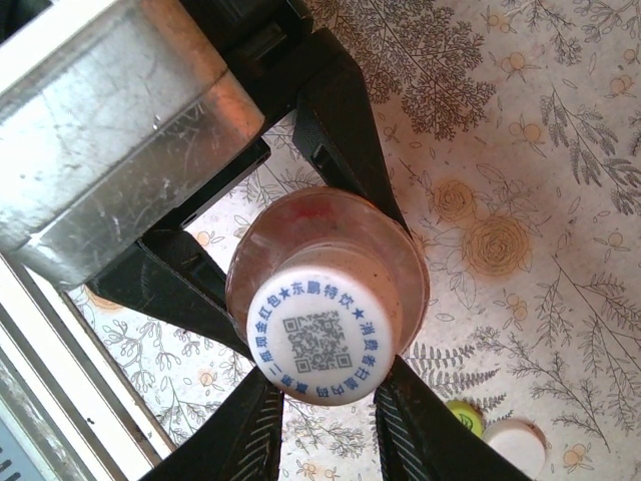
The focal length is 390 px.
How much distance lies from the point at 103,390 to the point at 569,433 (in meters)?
0.323

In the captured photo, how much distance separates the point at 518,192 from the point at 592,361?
0.123 m

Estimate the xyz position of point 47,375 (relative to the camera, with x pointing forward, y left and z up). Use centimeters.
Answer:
(27.6, 19.6, -9.4)

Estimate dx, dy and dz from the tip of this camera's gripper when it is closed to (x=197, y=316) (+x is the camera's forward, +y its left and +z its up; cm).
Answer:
(2.5, 4.1, 1.0)

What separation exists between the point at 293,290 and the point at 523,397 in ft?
0.824

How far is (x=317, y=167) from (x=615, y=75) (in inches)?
8.79

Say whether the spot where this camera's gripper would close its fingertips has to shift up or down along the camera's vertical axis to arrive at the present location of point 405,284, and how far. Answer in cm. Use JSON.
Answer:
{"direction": "up", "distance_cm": 2.0}

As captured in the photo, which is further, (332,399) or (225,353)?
(225,353)

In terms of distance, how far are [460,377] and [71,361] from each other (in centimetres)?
27.2

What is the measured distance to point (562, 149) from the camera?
9.91 inches

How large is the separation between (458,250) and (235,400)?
0.218 meters

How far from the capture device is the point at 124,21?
47 millimetres

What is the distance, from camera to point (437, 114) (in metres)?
0.255

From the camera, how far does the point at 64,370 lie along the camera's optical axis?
0.275 metres

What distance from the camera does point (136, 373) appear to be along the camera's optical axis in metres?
0.274

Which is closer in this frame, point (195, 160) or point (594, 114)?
point (195, 160)

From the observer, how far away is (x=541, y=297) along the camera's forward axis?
257 millimetres

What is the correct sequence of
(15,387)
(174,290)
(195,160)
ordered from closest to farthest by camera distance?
(195,160), (174,290), (15,387)

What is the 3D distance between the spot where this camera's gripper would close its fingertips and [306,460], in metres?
0.212

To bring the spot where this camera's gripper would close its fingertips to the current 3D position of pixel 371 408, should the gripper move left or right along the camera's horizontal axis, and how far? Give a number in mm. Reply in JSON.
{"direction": "right", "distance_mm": 32}

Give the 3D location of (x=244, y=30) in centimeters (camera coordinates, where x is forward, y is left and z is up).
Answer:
(11.2, 2.2, 6.2)

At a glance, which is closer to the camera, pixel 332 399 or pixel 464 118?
pixel 332 399

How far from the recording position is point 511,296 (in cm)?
25.8

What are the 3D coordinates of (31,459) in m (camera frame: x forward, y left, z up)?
(0.277, 0.208, -0.154)

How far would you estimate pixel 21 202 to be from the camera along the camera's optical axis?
49 mm

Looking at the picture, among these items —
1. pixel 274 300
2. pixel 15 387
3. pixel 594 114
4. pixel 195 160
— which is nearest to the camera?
pixel 195 160

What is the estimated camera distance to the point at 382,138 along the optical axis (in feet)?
0.845
